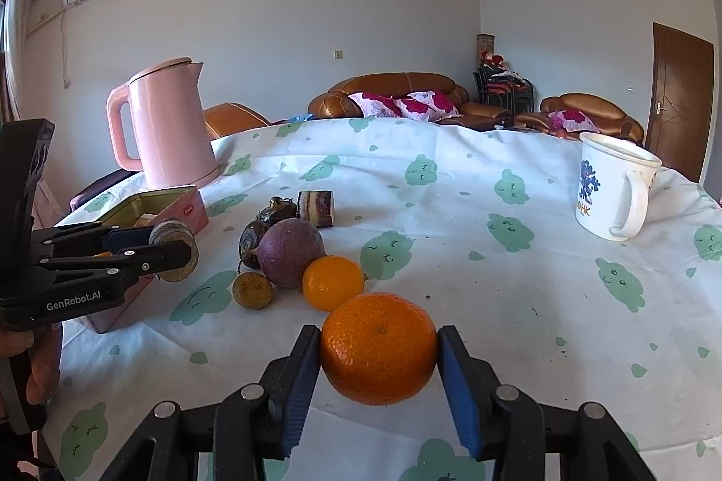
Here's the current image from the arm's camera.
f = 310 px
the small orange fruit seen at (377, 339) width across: 0.042 meters
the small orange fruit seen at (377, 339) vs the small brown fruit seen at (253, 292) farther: the small brown fruit
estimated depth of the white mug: 0.213 meters
